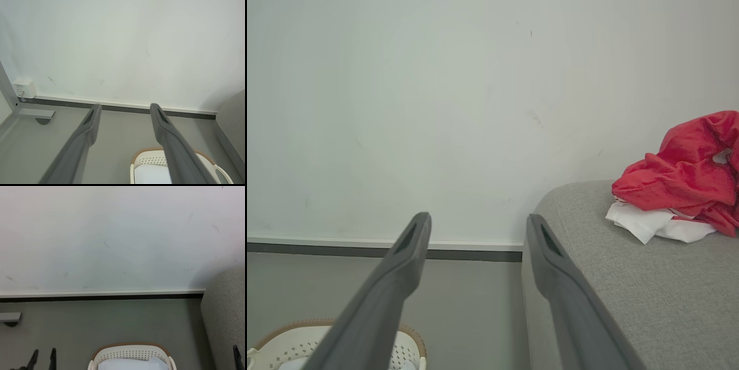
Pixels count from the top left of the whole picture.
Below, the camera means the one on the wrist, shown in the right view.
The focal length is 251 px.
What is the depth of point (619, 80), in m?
0.513
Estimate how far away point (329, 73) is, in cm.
54.2
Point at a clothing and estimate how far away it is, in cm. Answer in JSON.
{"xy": [705, 176], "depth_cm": 28.3}
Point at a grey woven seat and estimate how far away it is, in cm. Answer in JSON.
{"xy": [667, 298], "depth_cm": 23.8}
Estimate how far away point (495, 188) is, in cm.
65.6
